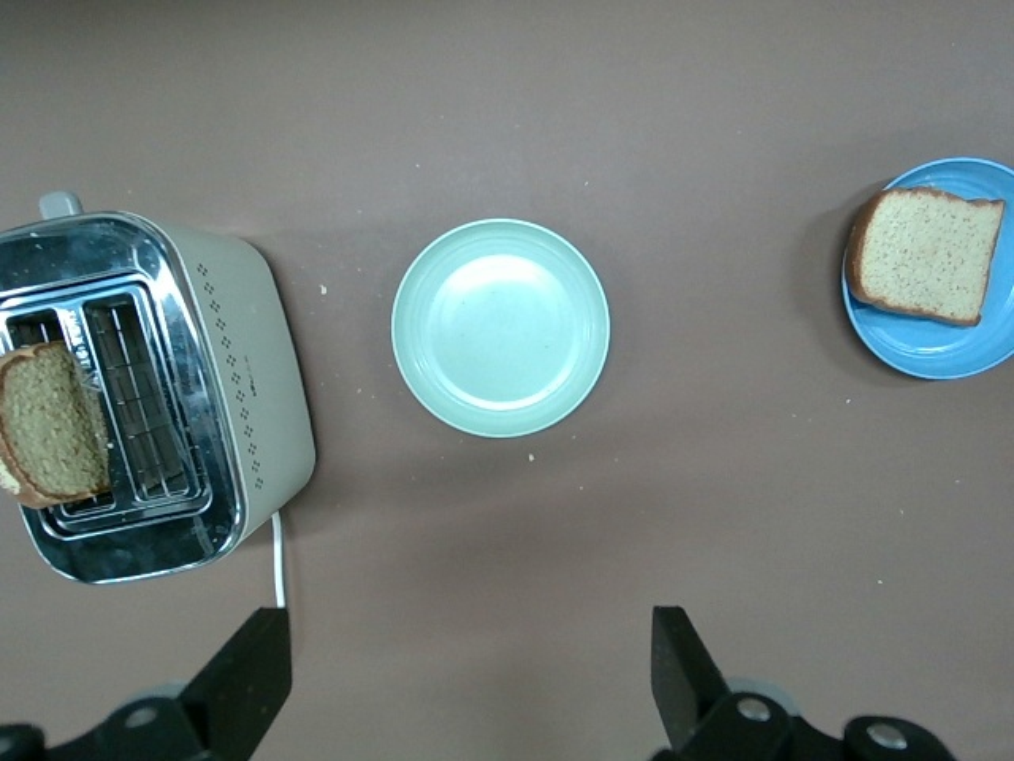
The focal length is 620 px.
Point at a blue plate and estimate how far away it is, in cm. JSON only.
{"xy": [921, 347], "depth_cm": 57.7}
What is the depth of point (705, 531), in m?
0.61
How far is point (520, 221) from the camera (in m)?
0.57
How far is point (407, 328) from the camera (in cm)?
56.8
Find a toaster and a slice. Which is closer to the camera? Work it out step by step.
Toaster: pixel (167, 313), depth ≈ 40.0 cm
Slice: pixel (924, 241), depth ≈ 53.8 cm
Depths: 40.0 < 53.8
Closer: toaster
